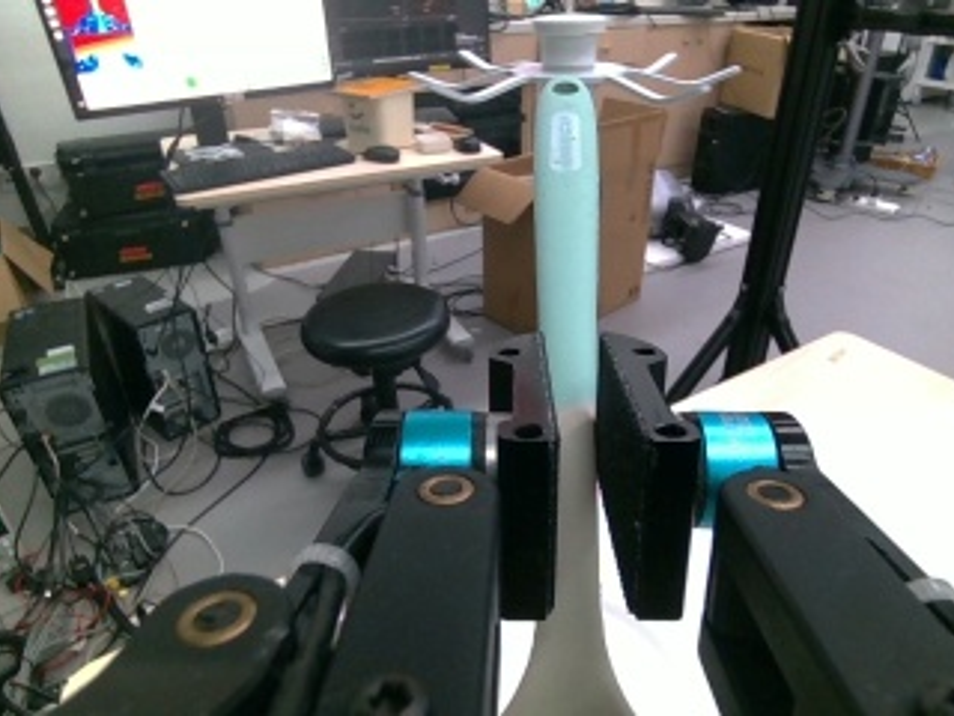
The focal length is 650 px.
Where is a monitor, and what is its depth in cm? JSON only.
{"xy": [147, 52], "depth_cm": 141.3}
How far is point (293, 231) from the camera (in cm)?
201.1
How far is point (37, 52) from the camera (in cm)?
232.5
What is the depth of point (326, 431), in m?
1.570
